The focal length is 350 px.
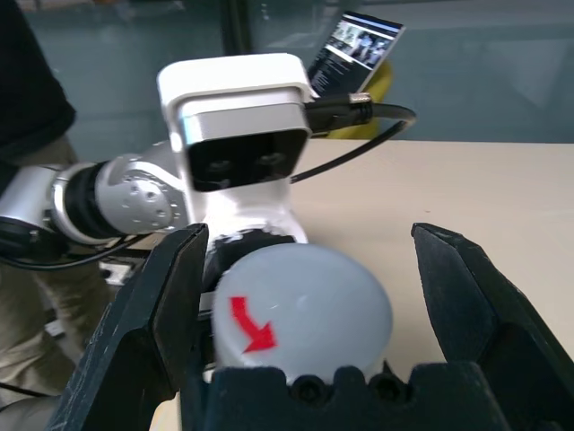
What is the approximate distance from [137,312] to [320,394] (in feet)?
0.139

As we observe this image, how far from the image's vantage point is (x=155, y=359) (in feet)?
0.258

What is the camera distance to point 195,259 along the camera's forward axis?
10.6cm

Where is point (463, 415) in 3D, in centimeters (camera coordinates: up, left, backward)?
(-3.2, -2.9, -5.6)

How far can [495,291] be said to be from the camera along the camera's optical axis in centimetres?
8.5

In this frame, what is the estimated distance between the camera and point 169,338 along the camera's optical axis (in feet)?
0.273

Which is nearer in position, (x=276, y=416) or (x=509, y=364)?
(x=276, y=416)

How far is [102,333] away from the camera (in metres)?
0.074

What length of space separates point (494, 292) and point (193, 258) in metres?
0.081

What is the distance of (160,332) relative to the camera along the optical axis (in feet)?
0.257

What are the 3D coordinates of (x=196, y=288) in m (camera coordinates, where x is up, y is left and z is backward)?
(-0.023, 0.026, -0.109)

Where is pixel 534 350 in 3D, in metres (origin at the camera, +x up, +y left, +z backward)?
(-0.028, -0.053, -0.073)

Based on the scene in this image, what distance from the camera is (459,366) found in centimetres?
6.2

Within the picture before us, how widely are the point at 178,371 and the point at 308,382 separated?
0.040m

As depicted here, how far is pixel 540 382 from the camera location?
7.1 cm

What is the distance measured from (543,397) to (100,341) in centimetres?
9.0

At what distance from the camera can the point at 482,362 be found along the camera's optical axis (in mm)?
83

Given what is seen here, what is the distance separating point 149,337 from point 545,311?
359 millimetres
